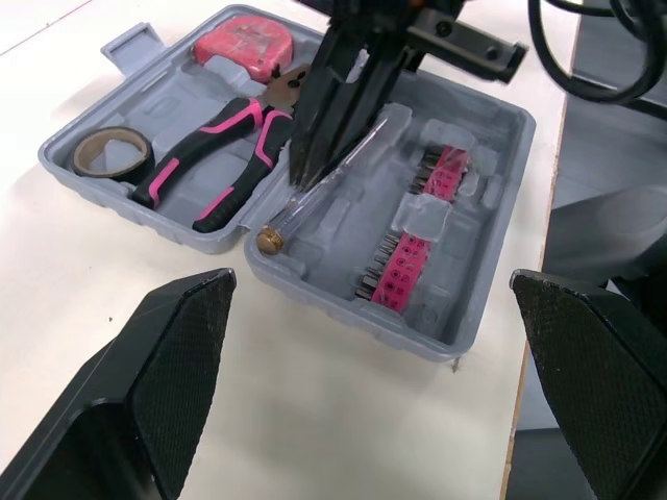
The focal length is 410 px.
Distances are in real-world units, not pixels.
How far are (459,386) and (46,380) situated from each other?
0.187 meters

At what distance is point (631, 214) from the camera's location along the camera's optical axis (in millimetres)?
362

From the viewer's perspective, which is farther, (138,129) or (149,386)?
(138,129)

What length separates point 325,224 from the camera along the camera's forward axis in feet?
0.749

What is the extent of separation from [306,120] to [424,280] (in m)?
0.102

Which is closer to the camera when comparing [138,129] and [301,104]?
[301,104]

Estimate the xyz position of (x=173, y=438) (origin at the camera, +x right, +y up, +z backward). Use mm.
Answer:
(-26, -31, -66)

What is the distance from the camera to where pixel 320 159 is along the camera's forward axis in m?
0.178

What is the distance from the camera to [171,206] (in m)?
0.222

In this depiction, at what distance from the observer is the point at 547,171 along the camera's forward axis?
284 millimetres

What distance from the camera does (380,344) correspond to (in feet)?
0.656

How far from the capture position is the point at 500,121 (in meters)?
0.289

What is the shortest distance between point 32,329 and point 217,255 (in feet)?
0.297

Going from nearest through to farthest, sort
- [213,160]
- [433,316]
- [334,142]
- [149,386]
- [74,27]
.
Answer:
[149,386] < [334,142] < [433,316] < [213,160] < [74,27]

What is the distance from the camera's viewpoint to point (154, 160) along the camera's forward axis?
238 millimetres

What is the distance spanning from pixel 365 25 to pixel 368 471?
181mm

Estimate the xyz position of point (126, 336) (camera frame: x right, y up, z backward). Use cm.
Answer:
(-3.4, -1.4, -6.6)
